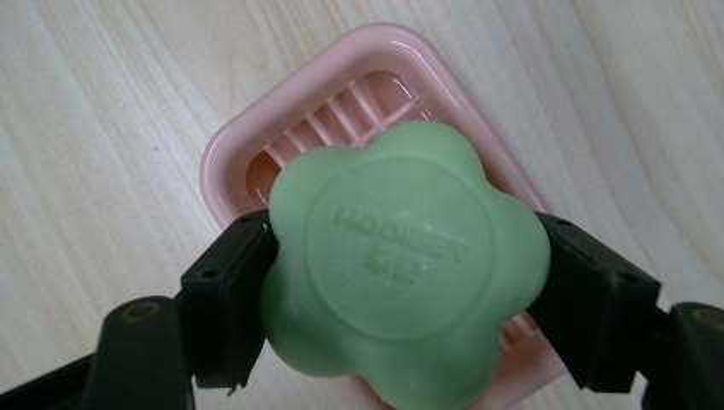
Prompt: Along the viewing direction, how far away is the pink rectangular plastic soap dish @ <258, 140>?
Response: 11.7 cm

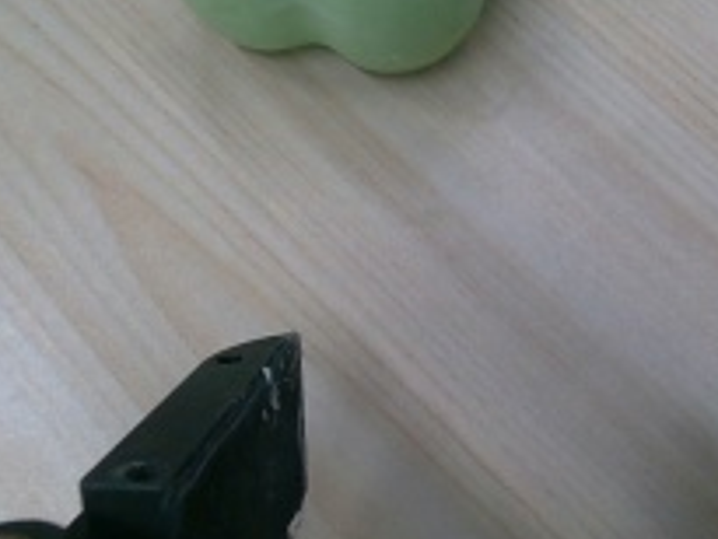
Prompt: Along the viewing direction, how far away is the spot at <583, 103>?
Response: 13.1 cm

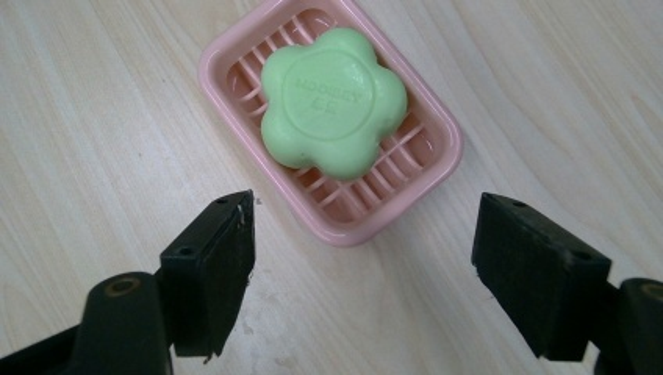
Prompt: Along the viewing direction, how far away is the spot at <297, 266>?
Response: 18.6 cm

